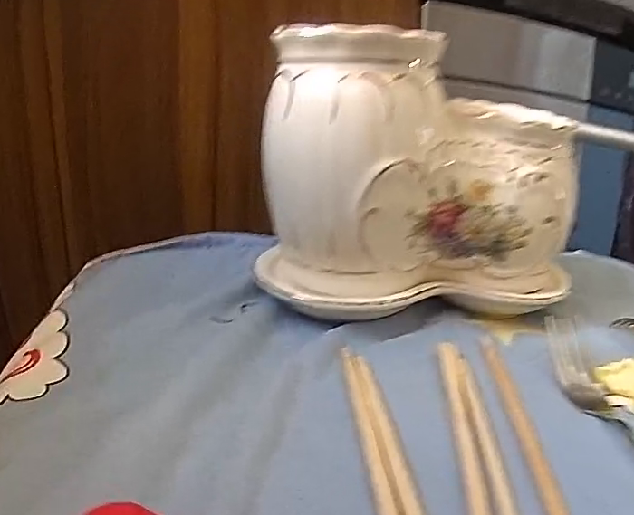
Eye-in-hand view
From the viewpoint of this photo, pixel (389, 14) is 48.9 cm away.
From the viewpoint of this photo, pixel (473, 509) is 16.2 cm away.
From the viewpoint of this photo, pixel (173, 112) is 48.4 cm away.
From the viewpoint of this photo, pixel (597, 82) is 54.6 cm away.
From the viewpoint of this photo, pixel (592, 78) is 54.3 cm away.
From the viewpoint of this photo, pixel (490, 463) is 18.4 cm away.
